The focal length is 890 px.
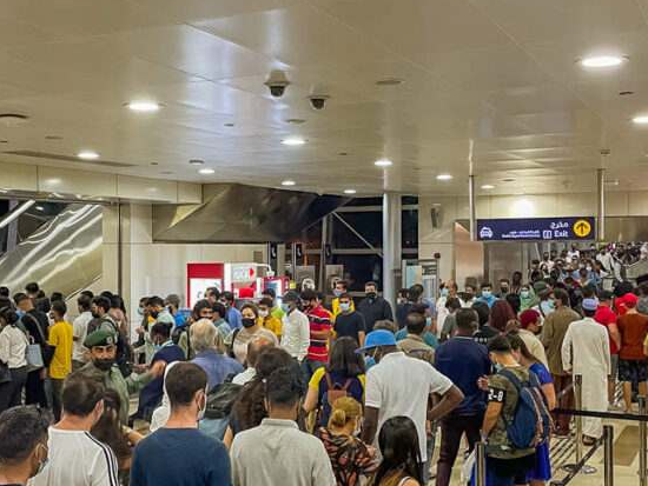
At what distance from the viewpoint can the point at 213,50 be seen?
5.85m

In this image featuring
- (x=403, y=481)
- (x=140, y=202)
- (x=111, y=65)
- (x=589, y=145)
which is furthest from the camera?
(x=140, y=202)

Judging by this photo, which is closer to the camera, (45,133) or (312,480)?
(312,480)

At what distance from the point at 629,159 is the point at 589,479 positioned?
6271 millimetres

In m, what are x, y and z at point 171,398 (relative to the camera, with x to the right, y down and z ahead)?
(-0.66, 0.68, 3.83)

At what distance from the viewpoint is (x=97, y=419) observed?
13.5ft

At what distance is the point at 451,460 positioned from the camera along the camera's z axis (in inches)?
300

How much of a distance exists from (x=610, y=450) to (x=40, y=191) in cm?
1015

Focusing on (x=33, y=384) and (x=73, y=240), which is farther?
(x=73, y=240)

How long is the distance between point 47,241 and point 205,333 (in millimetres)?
15064

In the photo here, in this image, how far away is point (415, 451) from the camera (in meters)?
3.58

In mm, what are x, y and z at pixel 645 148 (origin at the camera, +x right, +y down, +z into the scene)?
(4299, -1265, 12338)

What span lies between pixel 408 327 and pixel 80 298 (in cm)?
491

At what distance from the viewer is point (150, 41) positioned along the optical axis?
18.3 feet

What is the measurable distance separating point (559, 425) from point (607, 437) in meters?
4.37

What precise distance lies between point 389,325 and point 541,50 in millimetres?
2643

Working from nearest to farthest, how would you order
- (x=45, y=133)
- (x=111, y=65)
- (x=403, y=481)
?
(x=403, y=481) → (x=111, y=65) → (x=45, y=133)

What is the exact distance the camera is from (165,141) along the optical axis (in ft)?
35.8

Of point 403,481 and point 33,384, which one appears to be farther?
point 33,384

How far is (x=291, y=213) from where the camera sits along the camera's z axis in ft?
73.1

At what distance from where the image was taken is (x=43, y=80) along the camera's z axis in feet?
22.3

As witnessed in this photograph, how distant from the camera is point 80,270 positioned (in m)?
19.6

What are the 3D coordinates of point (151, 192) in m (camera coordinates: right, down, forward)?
(-3.30, -0.97, 16.83)
